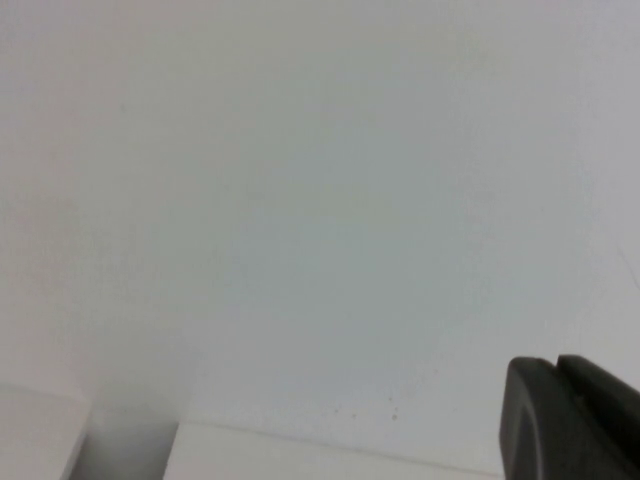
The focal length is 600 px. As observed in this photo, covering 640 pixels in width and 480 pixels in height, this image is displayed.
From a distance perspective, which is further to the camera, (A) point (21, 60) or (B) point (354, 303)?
(B) point (354, 303)

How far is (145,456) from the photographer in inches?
24.17

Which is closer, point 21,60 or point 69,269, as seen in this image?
point 21,60

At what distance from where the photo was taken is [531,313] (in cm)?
54.7

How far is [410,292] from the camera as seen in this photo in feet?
1.763

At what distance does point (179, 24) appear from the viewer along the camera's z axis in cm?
43.2

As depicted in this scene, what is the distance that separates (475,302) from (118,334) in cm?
32.6

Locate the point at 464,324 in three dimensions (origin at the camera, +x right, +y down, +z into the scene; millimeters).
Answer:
(135, 70, 553)

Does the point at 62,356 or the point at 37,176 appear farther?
the point at 62,356

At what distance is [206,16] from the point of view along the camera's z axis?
43.0cm

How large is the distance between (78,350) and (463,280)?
0.357 m

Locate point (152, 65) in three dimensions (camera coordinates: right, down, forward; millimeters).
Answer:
(-120, -134, 445)

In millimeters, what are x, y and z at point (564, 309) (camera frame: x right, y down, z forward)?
(222, 55, 545)

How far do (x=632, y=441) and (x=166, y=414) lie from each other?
0.560 metres

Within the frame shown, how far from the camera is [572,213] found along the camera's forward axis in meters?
0.503

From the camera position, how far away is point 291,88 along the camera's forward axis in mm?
452

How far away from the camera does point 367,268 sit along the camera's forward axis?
52.9 cm

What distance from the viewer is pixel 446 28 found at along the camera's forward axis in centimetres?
43.4

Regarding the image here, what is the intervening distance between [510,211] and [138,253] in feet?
1.039

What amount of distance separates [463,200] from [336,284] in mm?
132

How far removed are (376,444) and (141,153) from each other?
0.366 m
